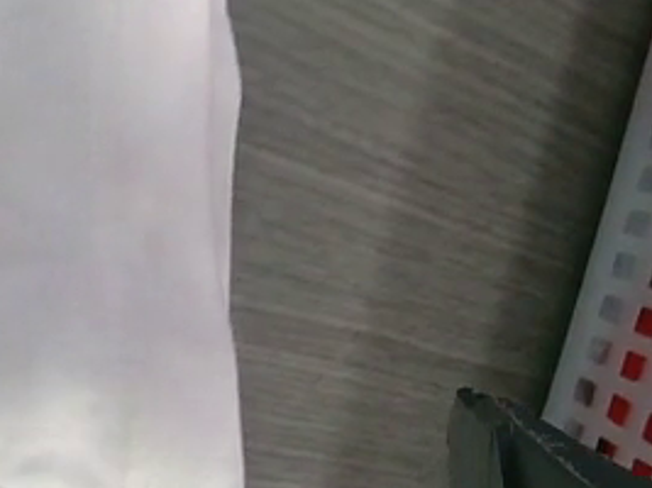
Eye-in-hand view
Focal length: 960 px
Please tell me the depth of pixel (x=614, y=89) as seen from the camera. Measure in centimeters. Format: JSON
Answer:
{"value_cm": 25.3}
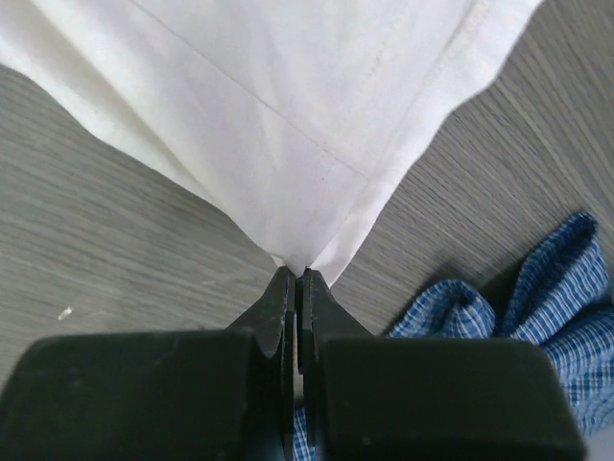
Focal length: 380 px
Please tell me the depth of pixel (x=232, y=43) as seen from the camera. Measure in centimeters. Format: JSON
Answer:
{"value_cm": 12.6}
